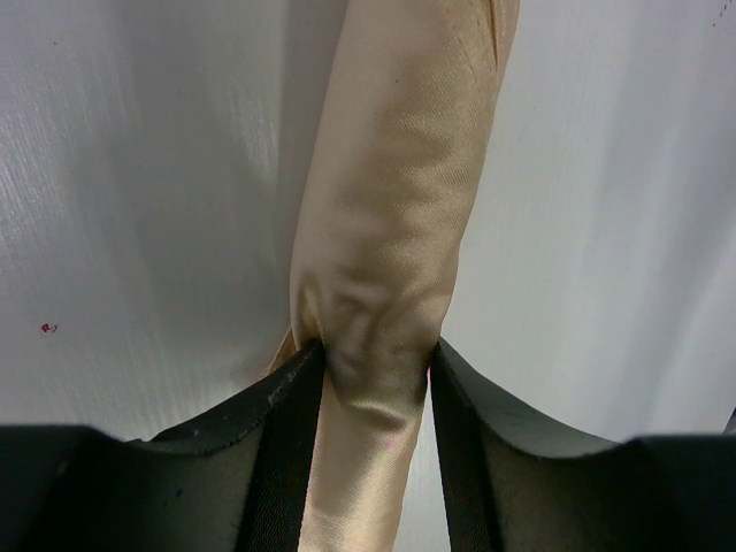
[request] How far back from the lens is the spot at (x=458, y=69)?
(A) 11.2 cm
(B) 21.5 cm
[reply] A
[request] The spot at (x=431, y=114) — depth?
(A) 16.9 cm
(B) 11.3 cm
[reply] B
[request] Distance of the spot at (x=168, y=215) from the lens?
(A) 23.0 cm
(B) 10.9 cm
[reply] B
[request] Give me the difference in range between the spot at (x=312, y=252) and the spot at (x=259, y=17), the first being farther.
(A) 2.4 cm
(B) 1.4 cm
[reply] A
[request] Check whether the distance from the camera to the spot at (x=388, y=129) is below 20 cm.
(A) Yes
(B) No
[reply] A
